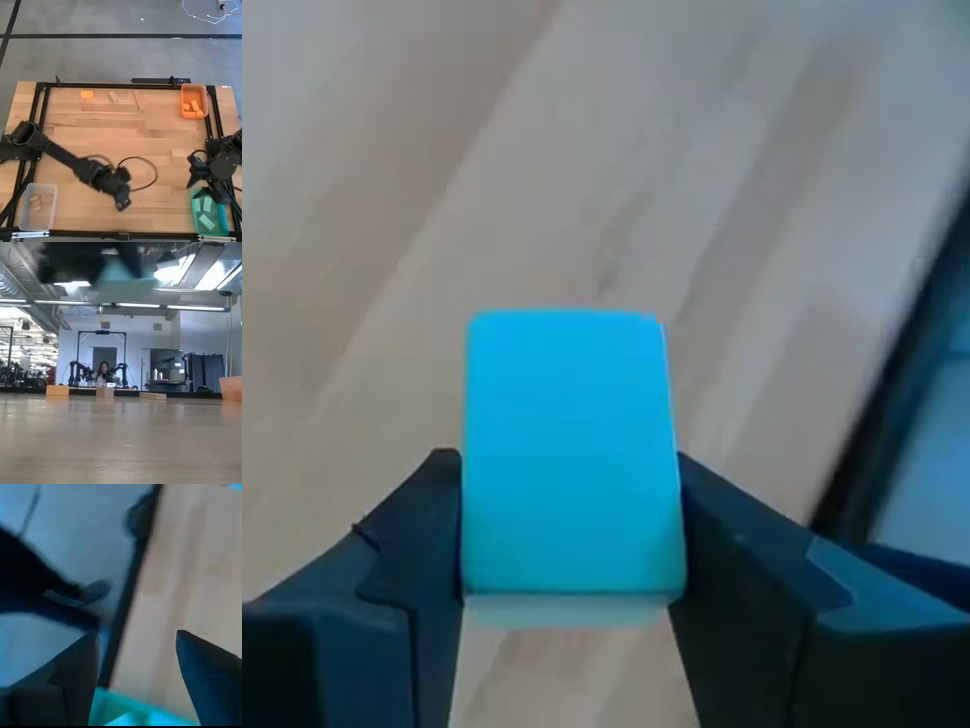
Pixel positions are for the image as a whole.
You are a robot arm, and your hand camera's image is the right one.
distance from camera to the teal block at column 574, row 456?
Approximately 9.3 cm.
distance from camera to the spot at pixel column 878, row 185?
Approximately 31.1 cm.
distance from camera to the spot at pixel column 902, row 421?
Approximately 30.0 cm.
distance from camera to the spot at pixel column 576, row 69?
Approximately 24.1 cm.
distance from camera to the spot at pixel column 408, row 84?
Approximately 21.0 cm.
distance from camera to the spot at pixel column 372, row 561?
Approximately 6.4 cm.
